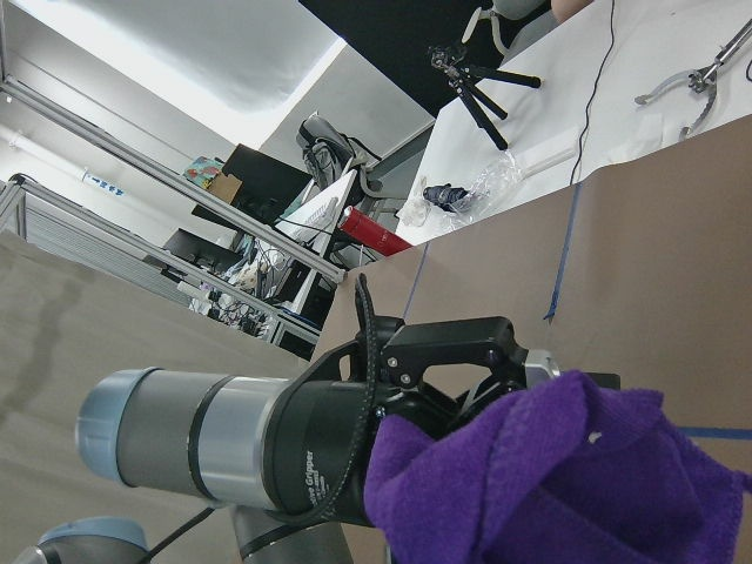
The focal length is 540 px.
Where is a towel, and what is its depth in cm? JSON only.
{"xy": [570, 470], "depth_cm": 16.4}
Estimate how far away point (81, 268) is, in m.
1.628
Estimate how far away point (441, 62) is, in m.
1.302
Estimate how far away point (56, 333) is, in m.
1.481
